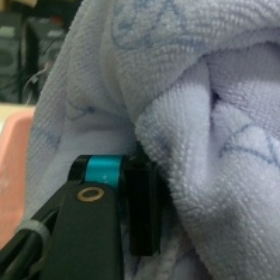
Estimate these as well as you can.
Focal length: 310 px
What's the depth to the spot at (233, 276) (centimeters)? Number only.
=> 6.7
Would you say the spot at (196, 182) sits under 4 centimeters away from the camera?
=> Nope.
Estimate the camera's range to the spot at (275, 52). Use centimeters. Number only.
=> 7.2
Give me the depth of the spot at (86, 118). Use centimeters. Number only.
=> 9.5
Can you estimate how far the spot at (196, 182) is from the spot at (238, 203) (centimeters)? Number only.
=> 1.1
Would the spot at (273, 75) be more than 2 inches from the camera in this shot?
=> Yep.
